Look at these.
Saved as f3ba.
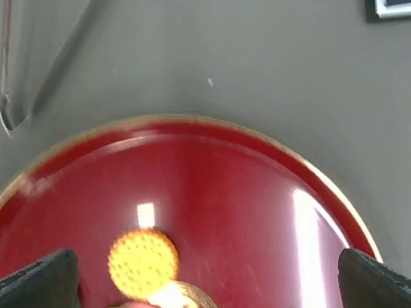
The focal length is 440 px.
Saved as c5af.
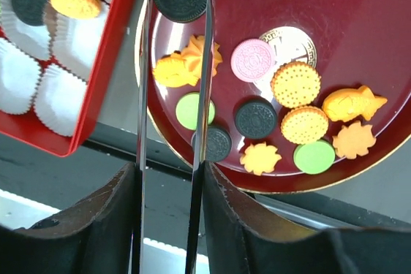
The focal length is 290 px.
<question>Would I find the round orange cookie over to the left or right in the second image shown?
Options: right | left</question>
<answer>right</answer>
